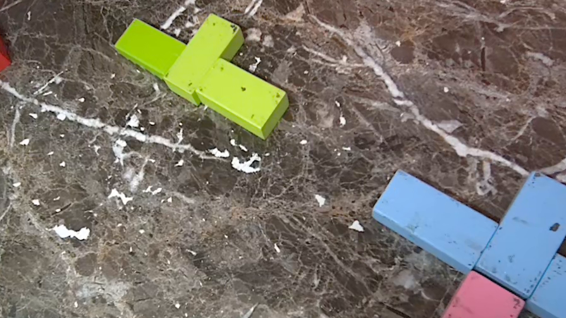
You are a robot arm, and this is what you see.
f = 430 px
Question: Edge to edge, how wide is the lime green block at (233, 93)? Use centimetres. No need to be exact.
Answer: Around 3 centimetres

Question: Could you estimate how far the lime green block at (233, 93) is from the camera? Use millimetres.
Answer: Around 295 millimetres

